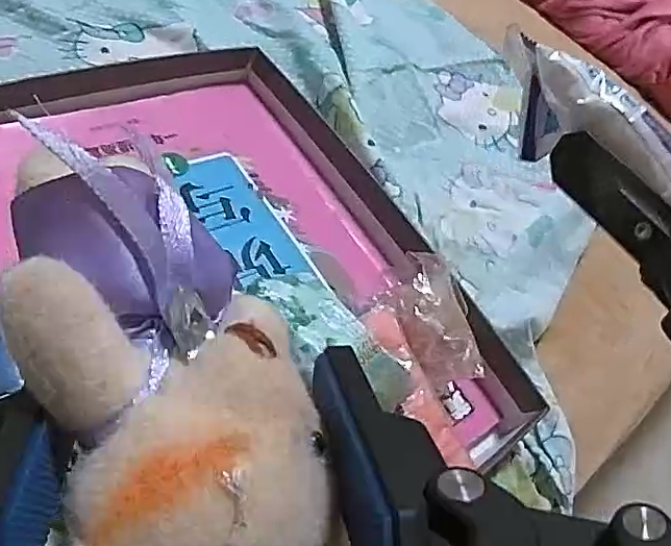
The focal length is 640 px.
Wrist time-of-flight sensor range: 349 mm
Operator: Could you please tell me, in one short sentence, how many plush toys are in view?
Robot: There is one plush toy in view.
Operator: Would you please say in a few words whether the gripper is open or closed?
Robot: Open, with jaws apart
Operator: is the spot at 296,395 further away than 6 cm from cam
Robot: Yes
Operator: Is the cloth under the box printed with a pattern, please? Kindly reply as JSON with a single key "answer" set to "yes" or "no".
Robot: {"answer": "yes"}
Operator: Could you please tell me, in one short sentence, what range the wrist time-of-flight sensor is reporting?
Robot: The wrist time-of-flight sensor reports a range of 349 mm.
